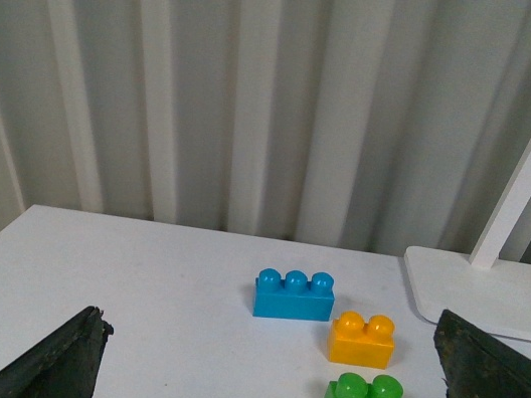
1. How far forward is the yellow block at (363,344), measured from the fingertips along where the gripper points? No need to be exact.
About 10in.
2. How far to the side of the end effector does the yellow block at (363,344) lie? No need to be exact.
Approximately 5in to the right.
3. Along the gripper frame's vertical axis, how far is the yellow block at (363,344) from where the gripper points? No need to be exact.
The gripper should go 9in down.
